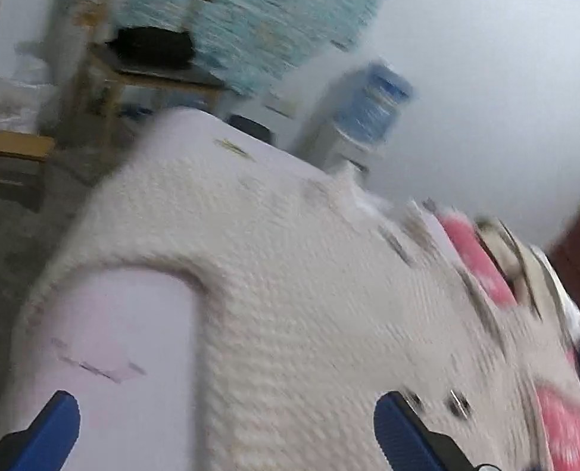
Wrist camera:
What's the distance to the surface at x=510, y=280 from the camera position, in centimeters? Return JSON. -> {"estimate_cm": 69.5}
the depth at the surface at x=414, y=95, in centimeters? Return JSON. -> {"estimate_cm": 178.0}
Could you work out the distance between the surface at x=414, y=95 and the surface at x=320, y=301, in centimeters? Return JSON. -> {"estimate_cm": 179.4}
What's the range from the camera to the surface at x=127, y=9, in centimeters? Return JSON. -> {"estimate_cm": 132.9}
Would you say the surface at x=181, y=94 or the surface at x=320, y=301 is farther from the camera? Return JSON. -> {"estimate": "surface at x=181, y=94"}
